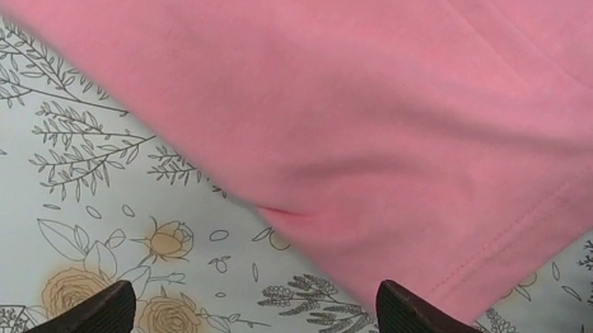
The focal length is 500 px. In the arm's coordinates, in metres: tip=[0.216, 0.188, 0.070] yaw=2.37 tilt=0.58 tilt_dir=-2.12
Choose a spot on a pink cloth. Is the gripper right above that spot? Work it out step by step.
Pink cloth: pixel (429, 94)
Where the gripper would land: (276, 232)
Error right in the image ~ 0.054 m
Error up in the image ~ 0.054 m
Image right, in the arm's axes = (cos(yaw), sin(yaw)) = (cos(2.37), sin(2.37)) = (-0.717, 0.697)
Image up, in the arm's axes = (-sin(yaw), cos(yaw)) = (-0.697, -0.717)
Move = error right * image right + error up * image up = 0.054 * (-0.717, 0.697) + 0.054 * (-0.697, -0.717) = (-0.076, -0.001) m
New position = tip + move = (0.216, 0.188) + (-0.076, -0.001) = (0.140, 0.187) m
Distance to move = sqrt((-0.076)**2 + (-0.001)**2) = 0.076 m
Lined up (within 0.02 m)? 0.076 >= 0.02, so no
